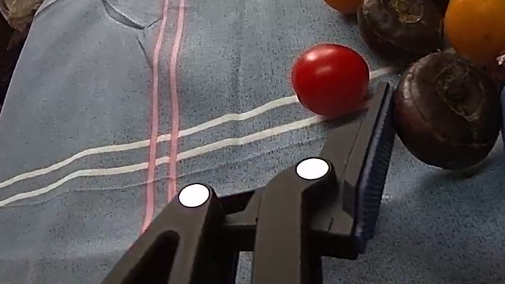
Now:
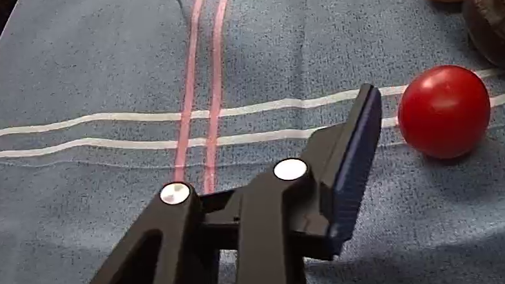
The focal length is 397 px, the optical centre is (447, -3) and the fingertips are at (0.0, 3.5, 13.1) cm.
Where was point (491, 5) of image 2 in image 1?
[375, 9]
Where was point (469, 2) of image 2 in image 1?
[360, 9]
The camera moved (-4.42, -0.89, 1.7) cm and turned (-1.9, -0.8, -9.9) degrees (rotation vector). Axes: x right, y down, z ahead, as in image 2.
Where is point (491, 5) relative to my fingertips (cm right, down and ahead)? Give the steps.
In image 1: (375, 9)
Lens distortion: small
Without the rotation = (375, 9) rotated by (1.9, 0.8, 9.9) degrees = (381, -16)
Shift in x = 381 − 491 = -110 px
Pixels from centre = 381 − 447 = -66 px
Depth = (focal length × move right − pixels from centre × move ahead) / shift = (397 × (-4.42) − (-66) × 1.7) / (-110) = (-1754.74 − (-112.2)) / (-110) = -1642.54 / (-110) = 14.9 cm
Right of the camera = (x − centre x) × depth / focal length = (491 − 447) × 14.9 / 397 = 1.7 cm
Down from the camera = (y − centre y) × depth / focal length = (5 − (-3)) × 14.9 / 397 = 0.3 cm
From the fingertips = (right, down, depth) − fingertips = (1.7, 0.3, 14.9) − (0.0, 3.5, 13.1) = (1.7, -3.2, 1.8) cm
Is that point where the fingertips would close? no
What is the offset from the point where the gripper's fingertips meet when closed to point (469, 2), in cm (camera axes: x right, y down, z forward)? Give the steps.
In image 1: (360, 9)
Lens distortion: small
Without the rotation = (360, 9) rotated by (1.9, 0.8, 9.9) degrees = (366, -19)
Shift in x = 366 − 469 = -103 px
Pixels from centre = 366 − 447 = -81 px
Depth = (focal length × move right − pixels from centre × move ahead) / shift = (397 × (-4.42) − (-81) × 1.7) / (-103) = (-1754.74 − (-137.7)) / (-103) = -1617.04 / (-103) = 15.7 cm
Right of the camera = (x − centre x) × depth / focal length = (469 − 447) × 15.7 / 397 = 0.9 cm
Down from the camera = (y − centre y) × depth / focal length = (2 − (-3)) × 15.7 / 397 = 0.2 cm
From the fingertips = (right, down, depth) − fingertips = (0.9, 0.2, 15.7) − (0.0, 3.5, 13.1) = (0.9, -3.3, 2.6) cm
Is that point where the fingertips would close? no
